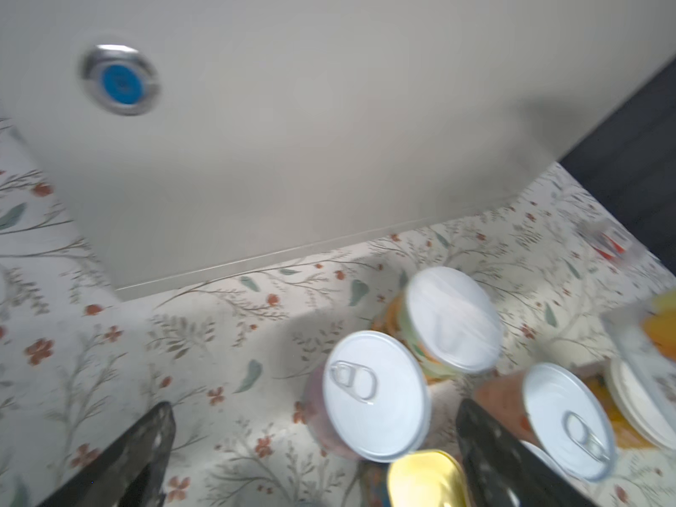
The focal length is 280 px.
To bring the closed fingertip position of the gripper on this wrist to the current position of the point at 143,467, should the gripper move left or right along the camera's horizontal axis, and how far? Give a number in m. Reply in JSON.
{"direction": "left", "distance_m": 0.045}

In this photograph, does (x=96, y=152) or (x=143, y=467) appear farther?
(x=96, y=152)

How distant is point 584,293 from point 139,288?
0.536m

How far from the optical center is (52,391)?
0.179 meters

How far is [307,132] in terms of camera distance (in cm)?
17.4

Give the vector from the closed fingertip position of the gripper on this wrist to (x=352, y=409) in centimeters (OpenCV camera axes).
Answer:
(1.8, 4.2, 8.9)

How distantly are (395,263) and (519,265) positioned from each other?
191 millimetres

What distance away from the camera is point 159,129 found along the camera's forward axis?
0.130m

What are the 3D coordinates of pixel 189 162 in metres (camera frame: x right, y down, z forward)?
(-0.083, -0.047, 0.152)

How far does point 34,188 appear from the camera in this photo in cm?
24.4

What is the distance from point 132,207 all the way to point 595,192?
0.808 meters

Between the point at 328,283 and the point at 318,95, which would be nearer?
the point at 318,95

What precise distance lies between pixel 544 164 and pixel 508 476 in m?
0.437

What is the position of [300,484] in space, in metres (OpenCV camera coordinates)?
(-0.027, 0.155, 0.202)

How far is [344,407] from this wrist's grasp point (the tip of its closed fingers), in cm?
9.7

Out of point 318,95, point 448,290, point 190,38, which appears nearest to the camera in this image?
point 190,38

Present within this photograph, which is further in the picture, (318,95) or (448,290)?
(448,290)

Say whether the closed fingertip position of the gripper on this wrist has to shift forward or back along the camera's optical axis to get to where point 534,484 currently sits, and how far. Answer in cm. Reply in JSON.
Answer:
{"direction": "back", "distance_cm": 2.7}

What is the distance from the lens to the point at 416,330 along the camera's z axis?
0.202m

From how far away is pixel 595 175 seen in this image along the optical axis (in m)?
0.629

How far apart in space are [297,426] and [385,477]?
73 mm

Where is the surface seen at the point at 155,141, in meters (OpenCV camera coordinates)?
(-0.091, -0.052, 0.134)

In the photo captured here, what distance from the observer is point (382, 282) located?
31.9cm

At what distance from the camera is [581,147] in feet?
2.100

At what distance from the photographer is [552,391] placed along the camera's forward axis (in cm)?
24.1

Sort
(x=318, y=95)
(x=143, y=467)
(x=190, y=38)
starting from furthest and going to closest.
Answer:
(x=318, y=95)
(x=190, y=38)
(x=143, y=467)

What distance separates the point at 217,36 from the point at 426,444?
0.969 feet
